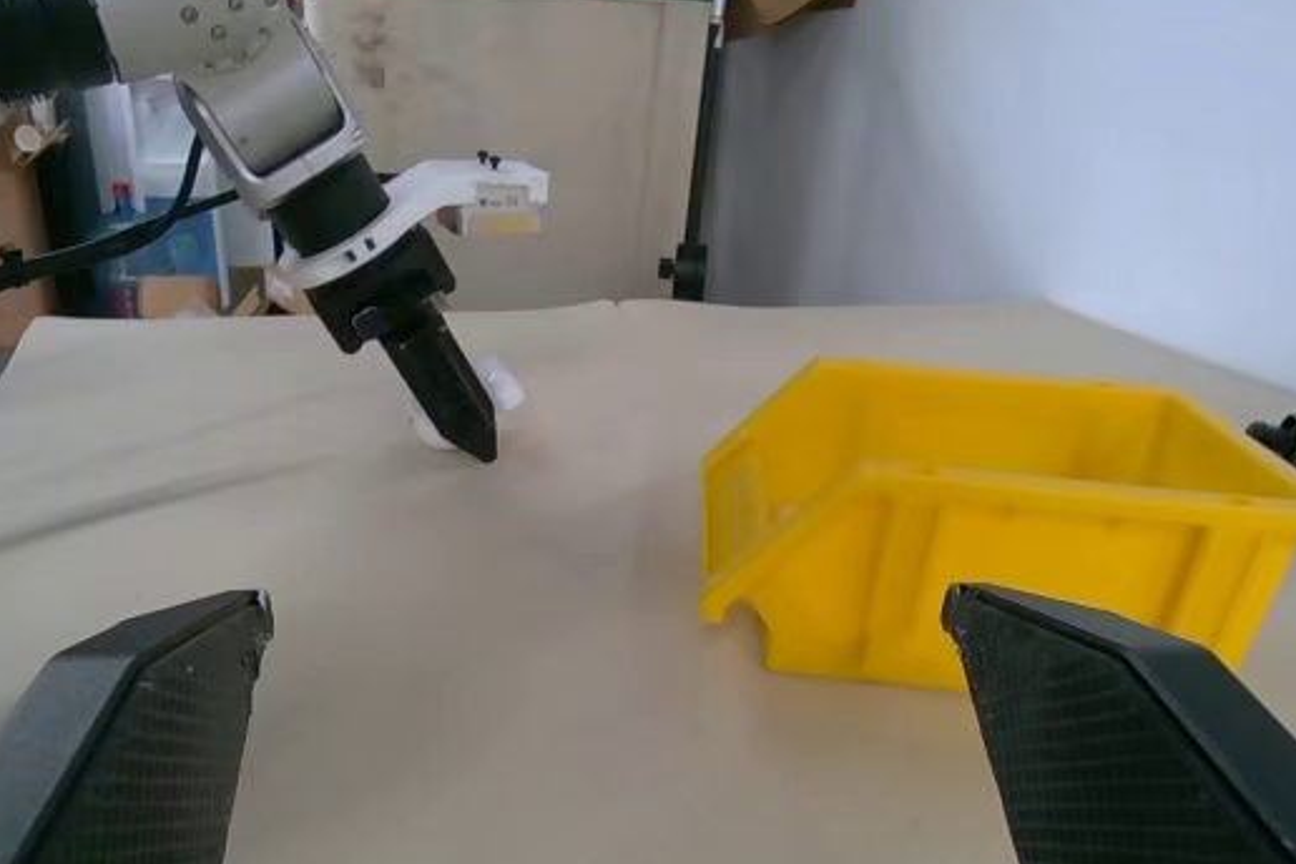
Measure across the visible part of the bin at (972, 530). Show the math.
Actual span ≈ 18.5 cm
Edge pixels: (705, 505), (1290, 560)
Span in the image = √((1290 − 705)² + (560 − 505)²) = 588 px
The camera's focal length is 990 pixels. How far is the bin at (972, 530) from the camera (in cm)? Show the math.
Distance from the camera = focal length × actual span ÷ span in the image = 990 × 18.5 ÷ 588 = 31.1 cm
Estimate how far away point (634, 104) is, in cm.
100.5
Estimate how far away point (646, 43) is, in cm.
97.8
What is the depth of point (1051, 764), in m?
0.08
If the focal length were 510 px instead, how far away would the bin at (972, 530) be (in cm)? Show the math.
Distance from the camera = focal length × actual span ÷ span in the image = 510 × 18.5 ÷ 588 = 16.0 cm
